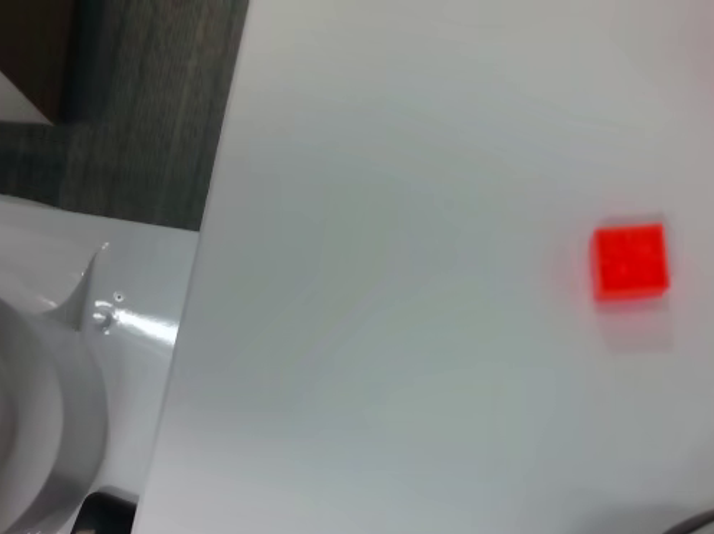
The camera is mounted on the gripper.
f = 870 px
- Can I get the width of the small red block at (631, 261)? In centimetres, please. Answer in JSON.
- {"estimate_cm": 1.8}
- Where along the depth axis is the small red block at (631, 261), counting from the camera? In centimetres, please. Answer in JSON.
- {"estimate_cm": 20.9}
